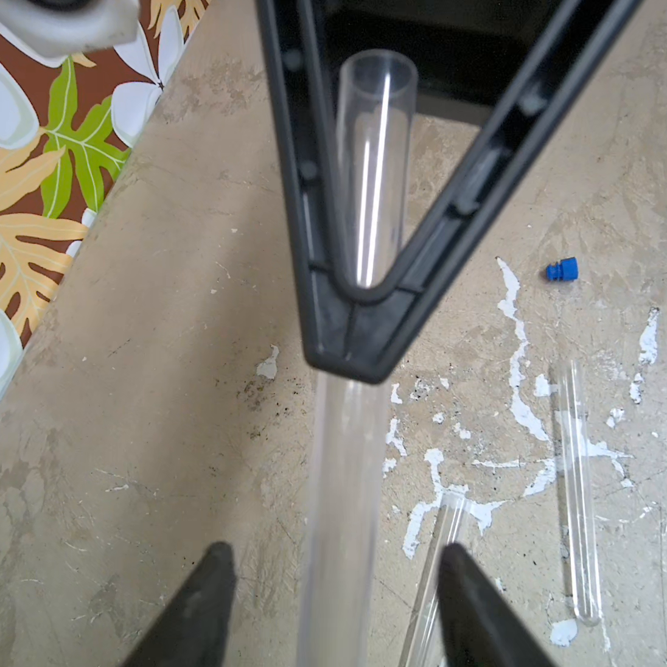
Q1. So how far away from us is the tube at <575, 440> in this picture?
A1. 27.7 cm

Q2. How much more forward travel do the fingers need to be level with the blue stopper at <563, 271>?
A2. 23.6 cm

Q3. If the gripper were to line up with the tube at <575, 440>, would it shift left or right?
A3. right

